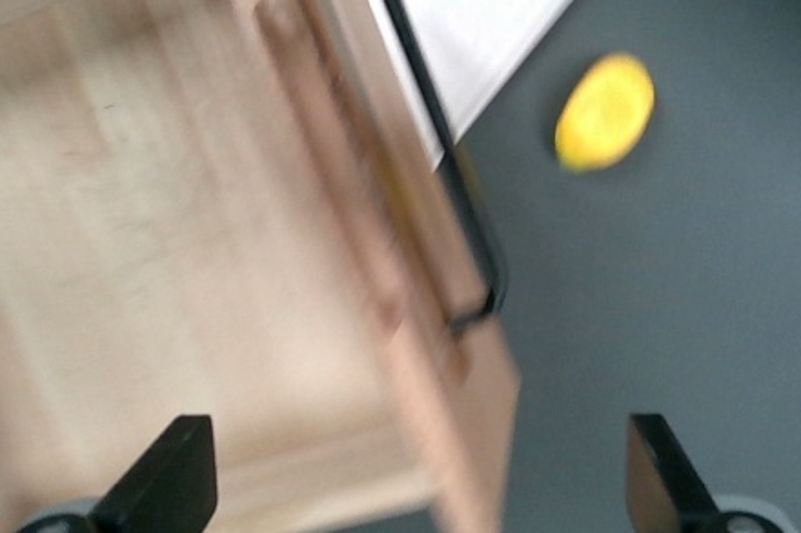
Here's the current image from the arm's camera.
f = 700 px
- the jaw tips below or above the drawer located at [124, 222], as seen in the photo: below
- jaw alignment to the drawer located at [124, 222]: left by 170 millimetres / up by 5 millimetres
